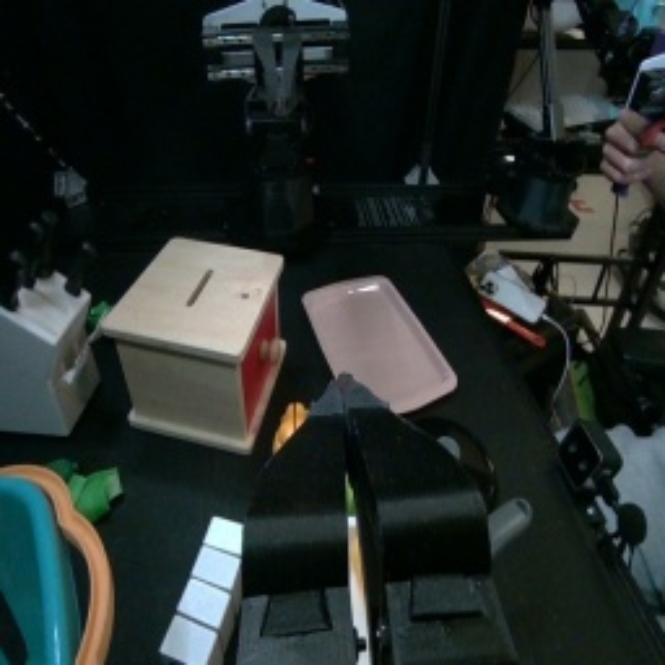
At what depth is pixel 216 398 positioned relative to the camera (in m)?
0.403

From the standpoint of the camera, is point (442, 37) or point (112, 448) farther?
point (442, 37)

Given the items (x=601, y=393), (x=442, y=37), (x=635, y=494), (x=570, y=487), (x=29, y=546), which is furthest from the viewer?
(x=601, y=393)

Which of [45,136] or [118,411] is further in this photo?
[45,136]

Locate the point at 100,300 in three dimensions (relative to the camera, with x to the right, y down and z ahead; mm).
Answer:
(-339, -40, 585)

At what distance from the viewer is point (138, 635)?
31.7 cm

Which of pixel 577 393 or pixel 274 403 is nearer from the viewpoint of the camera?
pixel 274 403

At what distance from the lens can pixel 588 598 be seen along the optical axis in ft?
1.149

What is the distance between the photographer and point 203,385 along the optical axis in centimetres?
39.6

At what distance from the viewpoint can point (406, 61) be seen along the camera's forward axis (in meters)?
0.710

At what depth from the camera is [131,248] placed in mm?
671

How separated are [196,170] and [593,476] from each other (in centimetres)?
73.5

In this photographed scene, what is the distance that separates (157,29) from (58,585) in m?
0.691

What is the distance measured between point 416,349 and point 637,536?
0.268 metres

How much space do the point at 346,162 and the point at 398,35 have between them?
18.4 cm

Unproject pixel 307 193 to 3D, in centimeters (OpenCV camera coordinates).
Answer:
(-4.2, -17.0, 64.5)

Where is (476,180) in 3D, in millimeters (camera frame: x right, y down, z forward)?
(287, -237, 819)

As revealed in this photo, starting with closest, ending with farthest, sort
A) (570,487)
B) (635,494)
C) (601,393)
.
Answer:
(570,487) → (635,494) → (601,393)

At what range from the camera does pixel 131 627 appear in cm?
32.0

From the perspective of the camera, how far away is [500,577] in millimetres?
71

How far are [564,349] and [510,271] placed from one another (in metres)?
0.173

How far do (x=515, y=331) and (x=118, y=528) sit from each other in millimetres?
751

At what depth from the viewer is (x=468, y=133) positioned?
2.566ft
